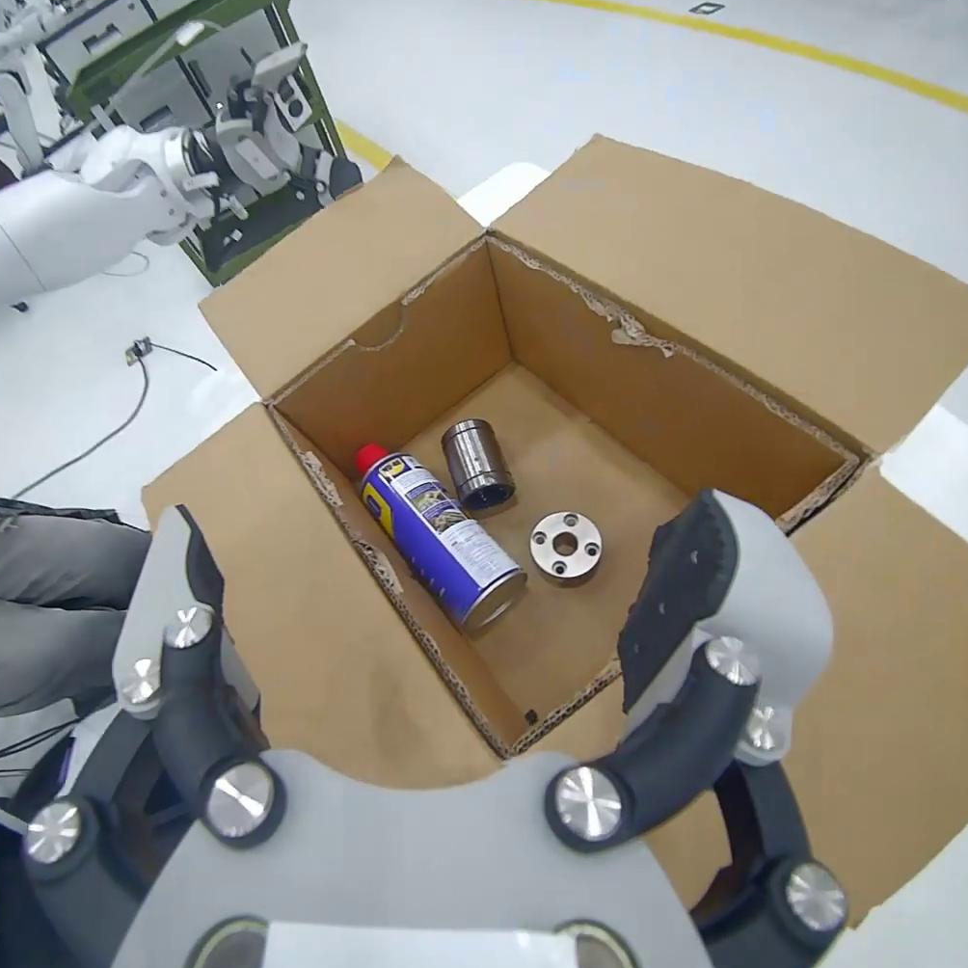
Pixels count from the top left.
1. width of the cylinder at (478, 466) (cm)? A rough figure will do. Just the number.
5
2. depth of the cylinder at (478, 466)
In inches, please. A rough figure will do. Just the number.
16
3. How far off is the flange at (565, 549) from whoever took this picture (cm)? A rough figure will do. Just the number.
40
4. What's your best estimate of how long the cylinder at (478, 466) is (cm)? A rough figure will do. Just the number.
9
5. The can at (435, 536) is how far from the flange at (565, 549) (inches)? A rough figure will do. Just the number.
5
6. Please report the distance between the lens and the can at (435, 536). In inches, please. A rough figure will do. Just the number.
14
